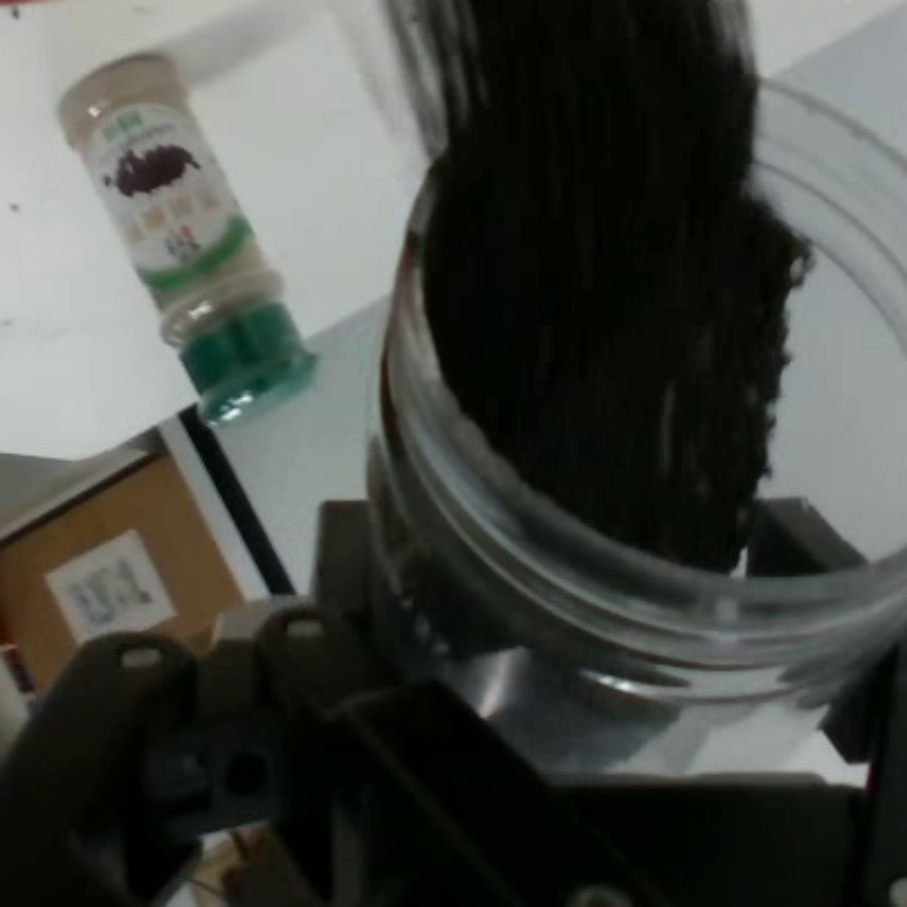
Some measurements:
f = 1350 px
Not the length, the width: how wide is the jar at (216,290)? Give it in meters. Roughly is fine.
approximately 0.03 m
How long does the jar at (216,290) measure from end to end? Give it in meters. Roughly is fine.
approximately 0.11 m
